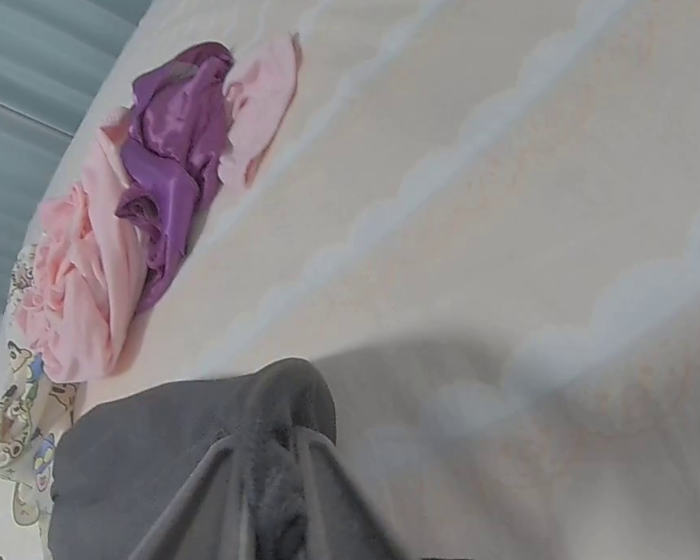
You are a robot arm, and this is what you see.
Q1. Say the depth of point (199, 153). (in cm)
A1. ~25.0cm

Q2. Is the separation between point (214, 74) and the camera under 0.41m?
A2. yes

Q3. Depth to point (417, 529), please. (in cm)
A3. ~11.8cm

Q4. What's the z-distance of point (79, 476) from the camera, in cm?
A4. ~22.5cm

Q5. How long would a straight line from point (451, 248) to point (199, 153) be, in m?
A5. ~0.187m

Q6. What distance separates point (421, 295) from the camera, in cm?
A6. ~14.1cm

